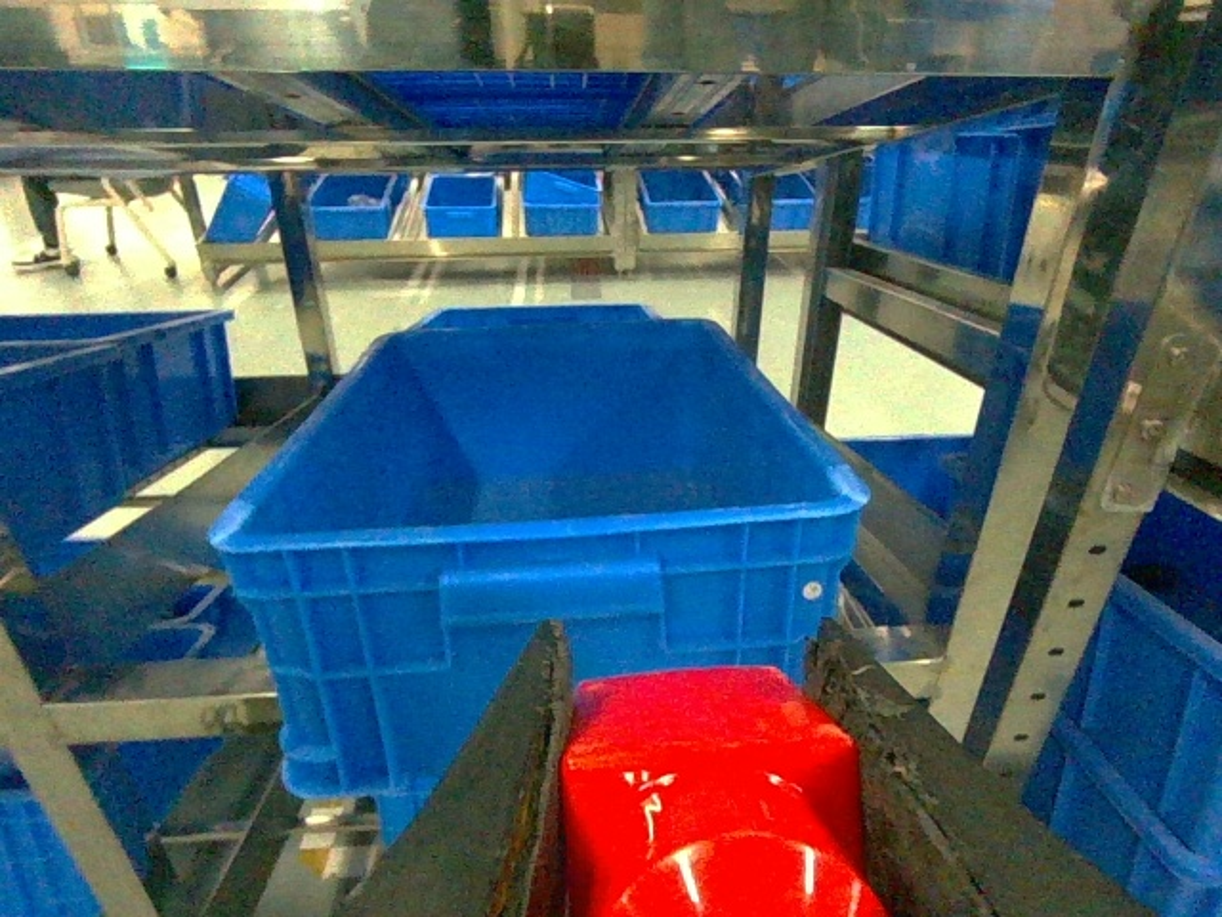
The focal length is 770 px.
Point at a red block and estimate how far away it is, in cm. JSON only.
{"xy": [711, 793], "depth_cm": 7.1}
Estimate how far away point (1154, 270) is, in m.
0.450
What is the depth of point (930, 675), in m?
0.529
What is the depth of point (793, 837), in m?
0.067
